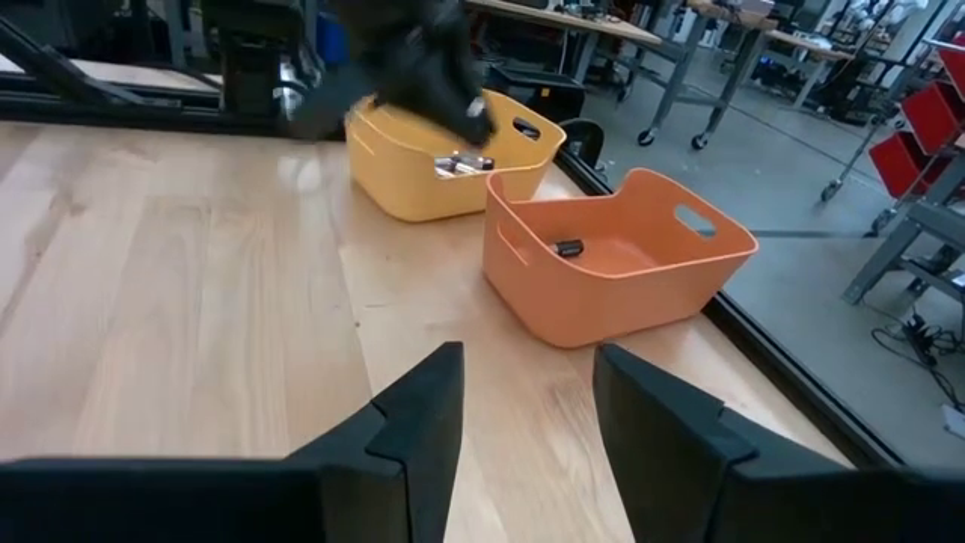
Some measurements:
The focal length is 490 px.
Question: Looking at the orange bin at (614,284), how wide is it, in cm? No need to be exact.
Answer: ~20 centimetres

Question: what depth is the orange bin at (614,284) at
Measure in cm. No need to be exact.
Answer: ~32 centimetres

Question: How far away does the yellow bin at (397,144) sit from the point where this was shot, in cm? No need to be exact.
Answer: ~40 centimetres

